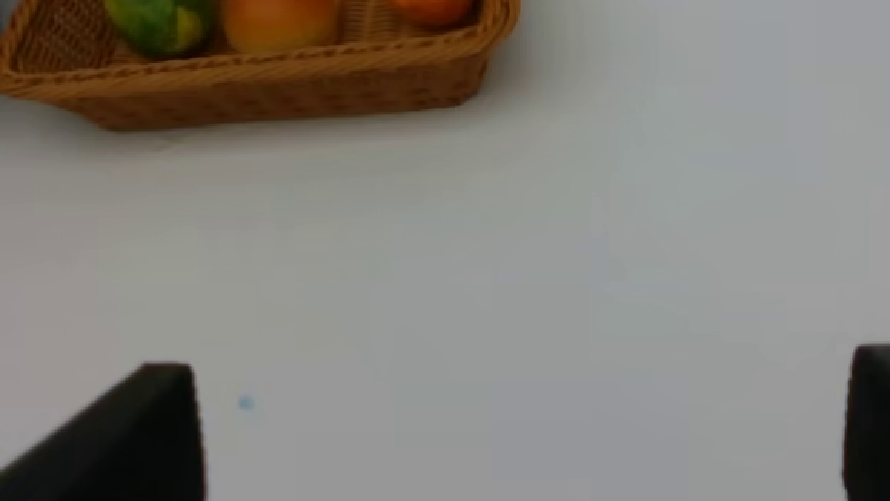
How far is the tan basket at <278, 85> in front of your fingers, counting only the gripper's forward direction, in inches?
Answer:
15.4in.
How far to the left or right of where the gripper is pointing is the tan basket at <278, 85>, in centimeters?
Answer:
Left: 11.9cm.
